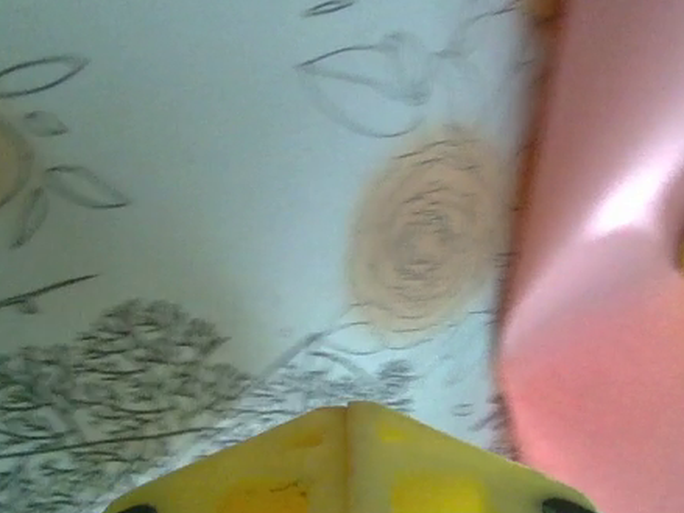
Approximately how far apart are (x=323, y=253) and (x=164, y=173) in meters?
0.03

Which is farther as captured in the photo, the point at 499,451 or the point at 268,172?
the point at 499,451

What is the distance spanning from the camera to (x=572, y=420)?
0.561 feet

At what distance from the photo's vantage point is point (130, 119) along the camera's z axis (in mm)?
76

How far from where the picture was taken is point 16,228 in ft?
0.24

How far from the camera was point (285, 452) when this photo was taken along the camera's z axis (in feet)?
0.25

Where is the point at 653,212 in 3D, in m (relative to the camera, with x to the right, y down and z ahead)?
(0.086, -0.012, 0.167)

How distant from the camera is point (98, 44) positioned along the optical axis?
0.07 metres

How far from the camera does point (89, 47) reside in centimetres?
7.0

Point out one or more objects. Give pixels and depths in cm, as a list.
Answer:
- paper (636, 228): 16.4 cm

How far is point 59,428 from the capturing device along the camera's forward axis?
8.4 centimetres

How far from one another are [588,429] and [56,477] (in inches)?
5.61

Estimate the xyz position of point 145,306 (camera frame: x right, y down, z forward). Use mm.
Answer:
(-28, 7, 86)

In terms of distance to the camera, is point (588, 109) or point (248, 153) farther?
point (588, 109)

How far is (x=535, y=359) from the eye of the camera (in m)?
0.15

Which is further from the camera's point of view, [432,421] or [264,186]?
[432,421]

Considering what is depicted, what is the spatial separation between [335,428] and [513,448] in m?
0.10

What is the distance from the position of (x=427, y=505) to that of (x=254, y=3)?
0.07 m
